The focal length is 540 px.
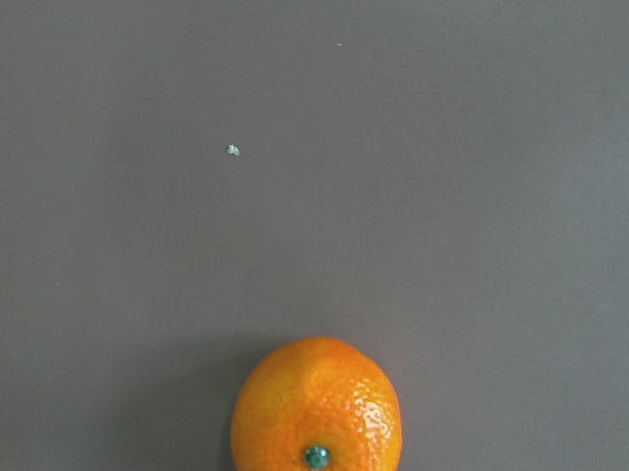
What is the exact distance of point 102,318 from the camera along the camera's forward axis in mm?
268

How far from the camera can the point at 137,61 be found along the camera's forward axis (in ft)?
0.855

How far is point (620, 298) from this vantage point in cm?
25.3

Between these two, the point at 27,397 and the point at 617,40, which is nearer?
the point at 617,40

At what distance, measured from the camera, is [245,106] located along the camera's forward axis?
259 mm

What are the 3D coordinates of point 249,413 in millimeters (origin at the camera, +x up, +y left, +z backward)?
(-70, 26, -217)

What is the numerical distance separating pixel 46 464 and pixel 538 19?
321mm

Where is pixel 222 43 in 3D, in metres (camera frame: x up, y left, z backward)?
(0.092, 0.044, -0.258)

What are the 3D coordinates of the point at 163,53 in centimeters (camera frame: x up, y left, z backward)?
(8.8, 7.3, -26.0)

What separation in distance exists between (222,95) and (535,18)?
152 millimetres

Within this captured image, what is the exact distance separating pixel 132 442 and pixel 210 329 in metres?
0.068

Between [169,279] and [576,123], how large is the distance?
0.678 ft

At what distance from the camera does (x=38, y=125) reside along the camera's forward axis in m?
0.265

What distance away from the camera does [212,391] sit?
0.266 metres

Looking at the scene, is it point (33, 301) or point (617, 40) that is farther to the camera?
point (33, 301)

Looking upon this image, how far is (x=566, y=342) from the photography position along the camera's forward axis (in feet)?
0.838

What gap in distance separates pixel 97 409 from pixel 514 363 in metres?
0.202

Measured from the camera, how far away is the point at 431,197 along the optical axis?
0.256 m

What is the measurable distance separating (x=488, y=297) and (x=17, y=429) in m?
0.240

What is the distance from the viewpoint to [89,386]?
0.270 m
